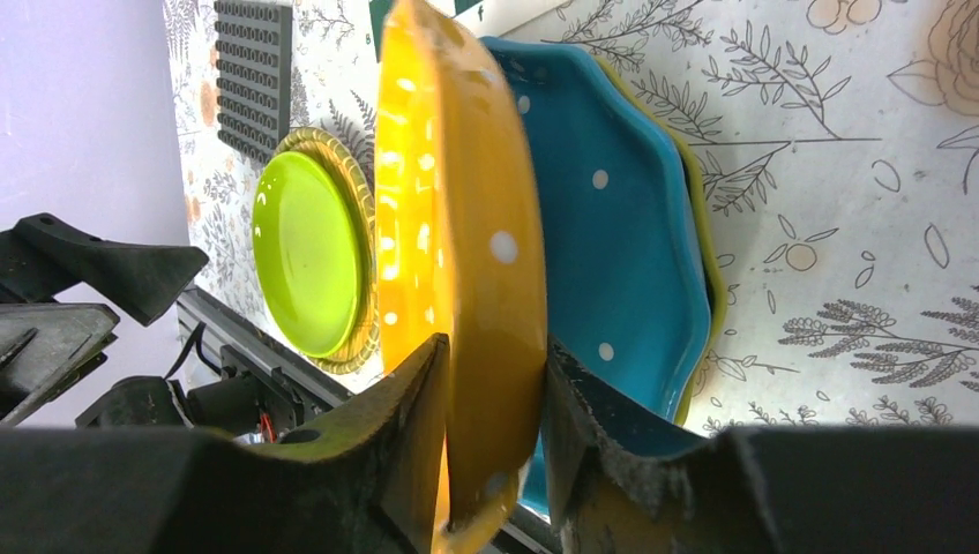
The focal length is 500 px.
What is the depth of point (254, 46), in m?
0.404
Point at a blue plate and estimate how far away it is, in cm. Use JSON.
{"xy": [627, 287], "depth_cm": 17.2}
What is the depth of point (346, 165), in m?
0.314
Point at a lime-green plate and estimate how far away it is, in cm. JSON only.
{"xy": [304, 236], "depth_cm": 38.1}
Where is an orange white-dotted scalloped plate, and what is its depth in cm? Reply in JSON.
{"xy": [460, 236], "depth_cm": 12.0}
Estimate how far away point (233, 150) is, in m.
0.496
